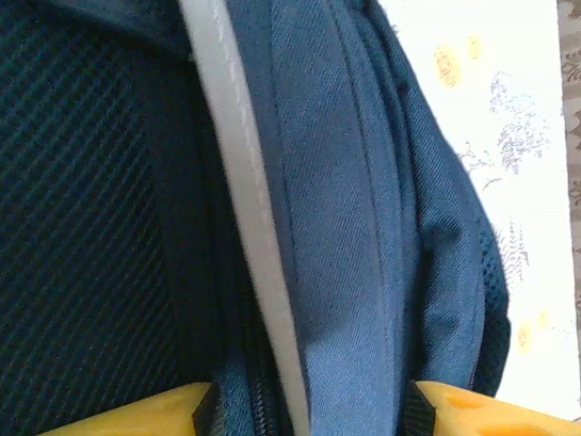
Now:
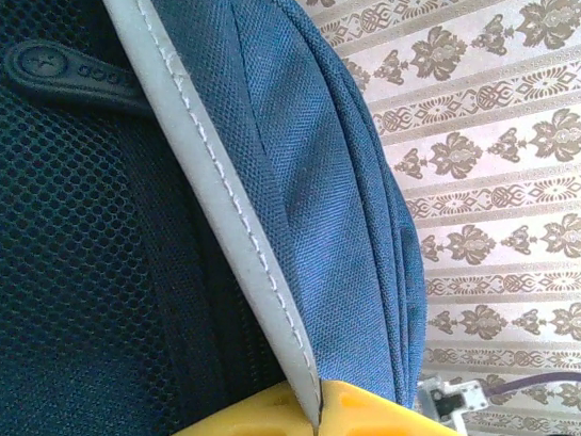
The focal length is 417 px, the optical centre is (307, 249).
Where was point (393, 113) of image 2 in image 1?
out of view
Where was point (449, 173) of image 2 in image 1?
out of view
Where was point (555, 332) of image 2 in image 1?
out of view
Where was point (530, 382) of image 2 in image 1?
out of view
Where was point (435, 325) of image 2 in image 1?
out of view
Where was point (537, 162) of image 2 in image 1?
out of view
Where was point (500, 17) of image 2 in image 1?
out of view
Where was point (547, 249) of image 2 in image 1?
out of view
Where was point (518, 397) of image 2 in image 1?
out of view
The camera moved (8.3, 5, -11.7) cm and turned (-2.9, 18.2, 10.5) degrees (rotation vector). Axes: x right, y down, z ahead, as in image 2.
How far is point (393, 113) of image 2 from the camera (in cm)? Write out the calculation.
In image 1: out of view, so can't triangulate
Depth ≈ 61.5 cm
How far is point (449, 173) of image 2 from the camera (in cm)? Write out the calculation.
In image 1: out of view, so can't triangulate
Depth ≈ 61.5 cm
